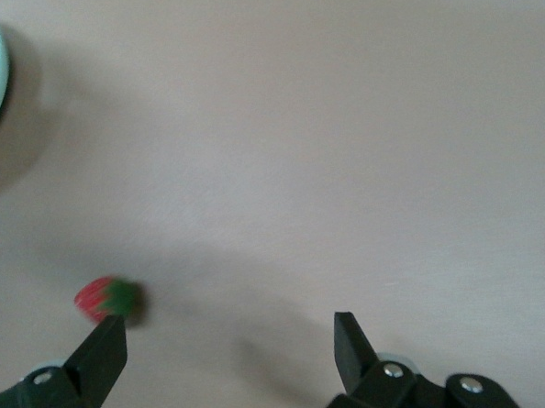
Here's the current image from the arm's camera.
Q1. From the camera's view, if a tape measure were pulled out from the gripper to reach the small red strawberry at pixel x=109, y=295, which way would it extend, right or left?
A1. left

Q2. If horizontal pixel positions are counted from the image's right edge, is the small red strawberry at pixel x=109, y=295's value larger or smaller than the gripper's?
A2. larger

